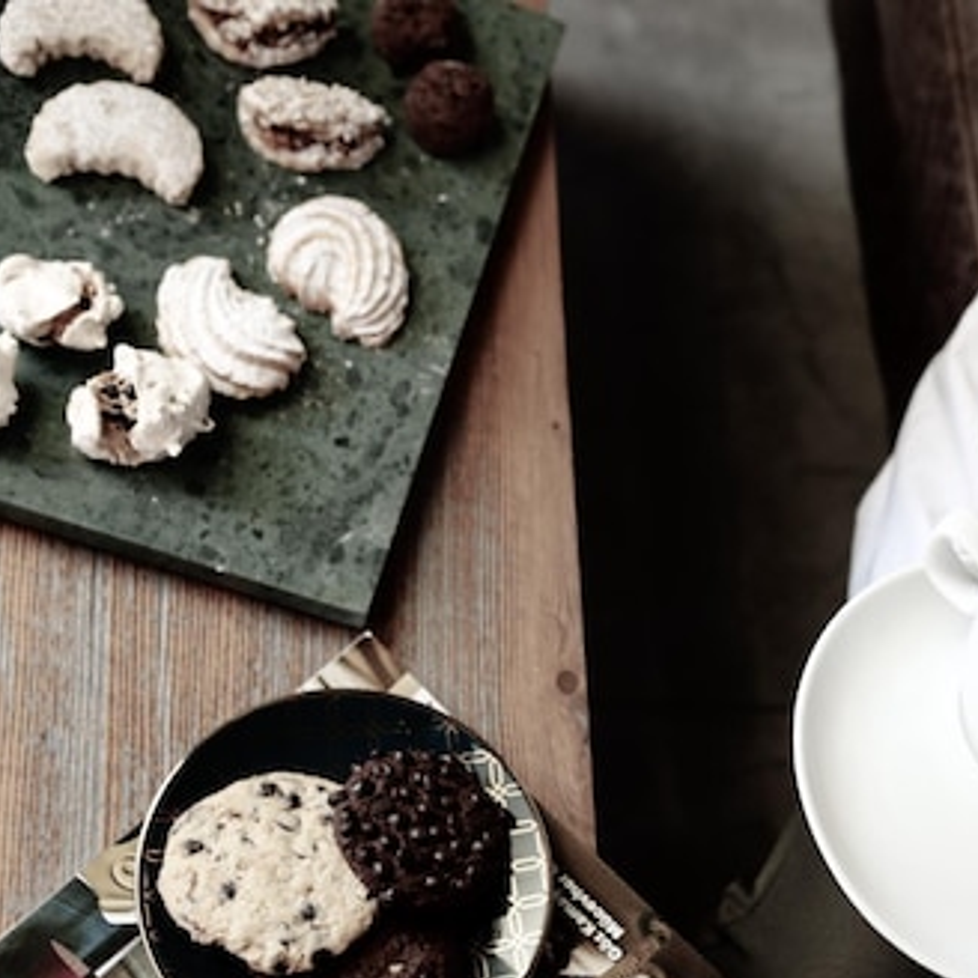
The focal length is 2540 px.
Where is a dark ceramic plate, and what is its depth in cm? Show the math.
Pixel: (332, 758)
Opposite edges: (144, 830), (547, 919)
Span in the image = √((547 − 144)² + (919 − 830)²) = 413 px
True span ≈ 15.6 cm
Distance = focal length × true span ÷ span in the image = 2540 × 15.6 ÷ 413 = 95.9 cm
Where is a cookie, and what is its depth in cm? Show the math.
Pixel: (263, 875)
Opposite edges: (183, 812), (353, 943)
Span in the image = √((353 − 183)² + (943 − 812)²) = 215 px
True span ≈ 7.9 cm
Distance = focal length × true span ÷ span in the image = 2540 × 7.9 ÷ 215 = 93.3 cm
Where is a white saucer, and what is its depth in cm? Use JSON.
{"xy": [967, 824], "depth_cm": 93.9}
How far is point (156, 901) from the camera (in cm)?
92.3
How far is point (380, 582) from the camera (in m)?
1.029
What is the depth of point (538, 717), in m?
1.021
